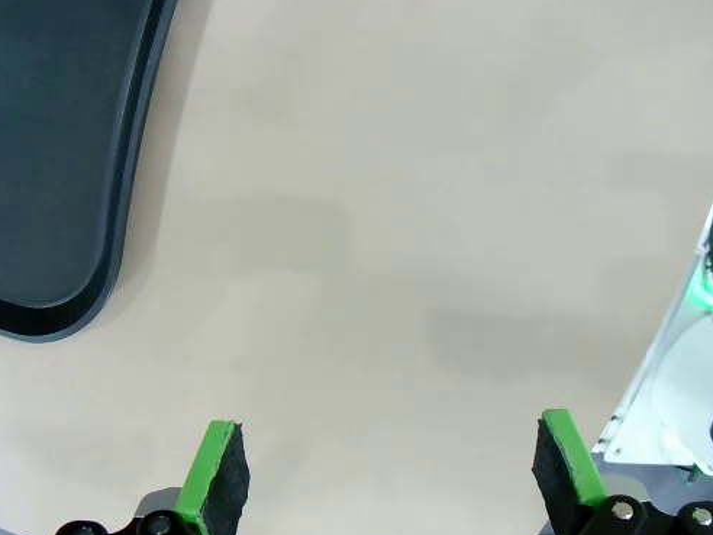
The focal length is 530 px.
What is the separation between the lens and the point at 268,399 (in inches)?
10.80

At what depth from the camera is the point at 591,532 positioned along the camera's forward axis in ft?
0.26

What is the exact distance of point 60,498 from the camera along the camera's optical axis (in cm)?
28.9

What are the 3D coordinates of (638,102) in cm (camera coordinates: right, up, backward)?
(14.4, 8.7, -23.5)

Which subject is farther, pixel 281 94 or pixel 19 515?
pixel 19 515

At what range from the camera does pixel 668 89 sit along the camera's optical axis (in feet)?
0.77

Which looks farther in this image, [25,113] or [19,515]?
[19,515]

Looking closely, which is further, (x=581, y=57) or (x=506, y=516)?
(x=506, y=516)

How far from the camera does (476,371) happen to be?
11.05 inches

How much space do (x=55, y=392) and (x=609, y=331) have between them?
323 millimetres

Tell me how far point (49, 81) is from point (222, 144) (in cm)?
9.1

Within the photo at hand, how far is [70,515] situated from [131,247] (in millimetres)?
207

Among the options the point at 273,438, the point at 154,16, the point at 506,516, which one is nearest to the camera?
the point at 154,16

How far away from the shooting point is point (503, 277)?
0.26m

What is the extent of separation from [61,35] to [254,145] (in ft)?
0.36

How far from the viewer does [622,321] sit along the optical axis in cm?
27.8

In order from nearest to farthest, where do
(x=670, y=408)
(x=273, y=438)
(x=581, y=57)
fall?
(x=581, y=57)
(x=273, y=438)
(x=670, y=408)

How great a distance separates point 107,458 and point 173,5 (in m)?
0.25

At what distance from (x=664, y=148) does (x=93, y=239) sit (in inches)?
11.70

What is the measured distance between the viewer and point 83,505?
0.959ft

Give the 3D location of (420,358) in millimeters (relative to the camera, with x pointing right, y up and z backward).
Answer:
(34, -48, -274)

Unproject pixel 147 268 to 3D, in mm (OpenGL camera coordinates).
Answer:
(-102, 0, -244)

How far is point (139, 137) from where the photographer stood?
8.28 inches
